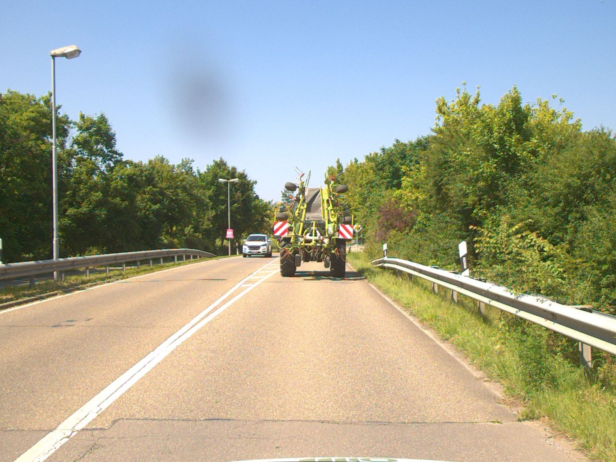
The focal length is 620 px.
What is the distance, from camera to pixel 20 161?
2321cm

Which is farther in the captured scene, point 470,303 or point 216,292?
point 216,292

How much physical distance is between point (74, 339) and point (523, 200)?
8.84 metres

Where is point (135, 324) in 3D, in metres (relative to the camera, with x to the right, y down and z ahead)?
(-2.74, 1.41, 9.90)

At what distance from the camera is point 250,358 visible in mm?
7200

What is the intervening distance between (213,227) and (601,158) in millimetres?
61055

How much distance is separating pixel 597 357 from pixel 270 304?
7350 mm

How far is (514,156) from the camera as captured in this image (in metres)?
13.8

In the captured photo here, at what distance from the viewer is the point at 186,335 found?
889cm

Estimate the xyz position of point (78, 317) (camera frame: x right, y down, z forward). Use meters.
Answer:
(-3.86, 1.39, 10.50)

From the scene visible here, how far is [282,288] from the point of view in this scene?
16864 mm

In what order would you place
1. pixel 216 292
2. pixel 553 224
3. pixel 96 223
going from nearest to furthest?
pixel 553 224 < pixel 216 292 < pixel 96 223

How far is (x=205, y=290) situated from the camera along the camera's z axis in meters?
16.1

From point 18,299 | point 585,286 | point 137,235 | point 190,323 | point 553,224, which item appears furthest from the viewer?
point 137,235

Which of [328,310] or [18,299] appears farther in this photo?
[18,299]

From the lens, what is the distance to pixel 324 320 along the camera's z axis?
414 inches

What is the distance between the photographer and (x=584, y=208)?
32.5 ft

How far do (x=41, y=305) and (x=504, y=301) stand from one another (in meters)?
8.77

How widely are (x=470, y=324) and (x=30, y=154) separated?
62.7 ft

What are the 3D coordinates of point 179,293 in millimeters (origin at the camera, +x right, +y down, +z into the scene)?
(-3120, 1446, 15217)

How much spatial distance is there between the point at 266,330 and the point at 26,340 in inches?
130

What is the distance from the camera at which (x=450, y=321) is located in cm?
923

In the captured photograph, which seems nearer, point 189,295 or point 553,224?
point 553,224
